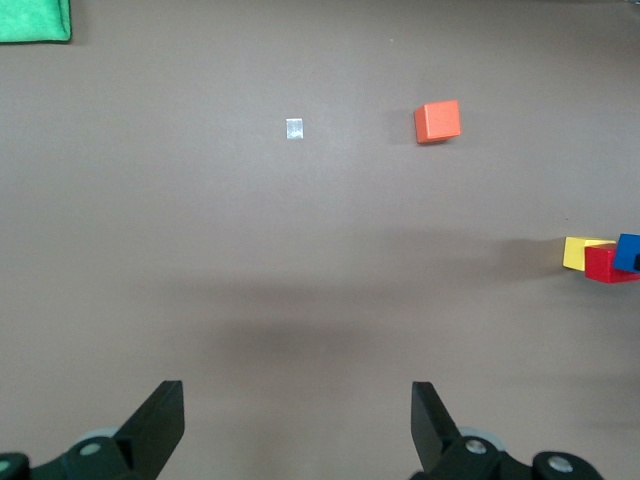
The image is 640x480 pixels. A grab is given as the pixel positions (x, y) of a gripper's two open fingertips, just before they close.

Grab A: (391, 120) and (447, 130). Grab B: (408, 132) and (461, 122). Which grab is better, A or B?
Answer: B

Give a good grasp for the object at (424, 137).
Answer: [[432, 97], [438, 149]]

